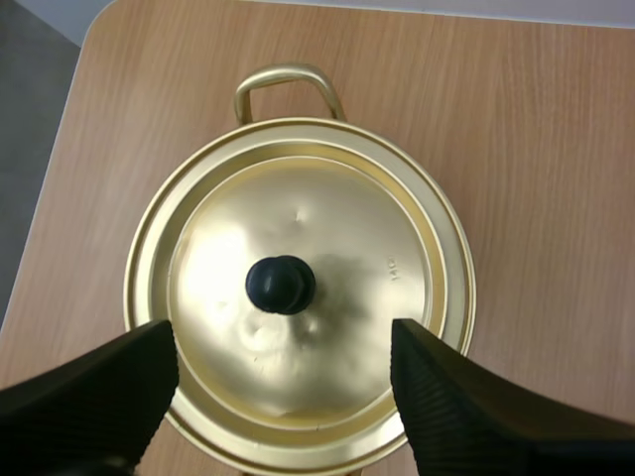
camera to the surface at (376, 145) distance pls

That's 7.3 inches.

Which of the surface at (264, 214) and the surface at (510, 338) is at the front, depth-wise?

The surface at (264, 214) is nearer the lens.

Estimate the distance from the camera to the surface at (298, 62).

About 11.0 inches from the camera.

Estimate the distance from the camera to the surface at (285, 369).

Its depth is about 7.0 inches.

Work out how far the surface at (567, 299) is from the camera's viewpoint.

Roughly 9.0 inches from the viewpoint.

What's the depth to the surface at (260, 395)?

I'd estimate 7.0 inches.

